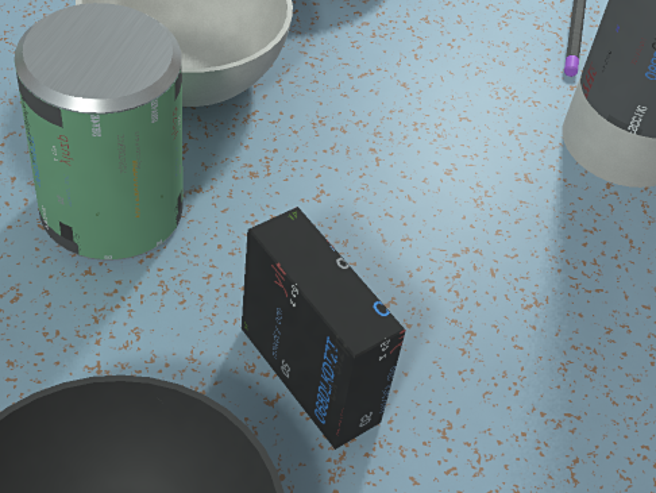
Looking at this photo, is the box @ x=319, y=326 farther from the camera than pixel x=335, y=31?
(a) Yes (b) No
(b) No
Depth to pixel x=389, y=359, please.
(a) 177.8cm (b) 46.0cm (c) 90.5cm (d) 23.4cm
(b) 46.0cm
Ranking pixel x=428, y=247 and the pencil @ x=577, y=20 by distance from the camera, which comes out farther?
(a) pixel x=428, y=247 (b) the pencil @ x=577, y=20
(b) the pencil @ x=577, y=20
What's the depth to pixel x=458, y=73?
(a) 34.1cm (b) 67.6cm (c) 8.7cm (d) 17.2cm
(b) 67.6cm
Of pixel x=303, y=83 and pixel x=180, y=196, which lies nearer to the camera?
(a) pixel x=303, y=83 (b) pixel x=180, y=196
(b) pixel x=180, y=196
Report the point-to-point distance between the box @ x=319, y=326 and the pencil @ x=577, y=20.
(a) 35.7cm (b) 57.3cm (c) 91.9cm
(a) 35.7cm
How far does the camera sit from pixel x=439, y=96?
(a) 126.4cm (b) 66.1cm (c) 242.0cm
(b) 66.1cm
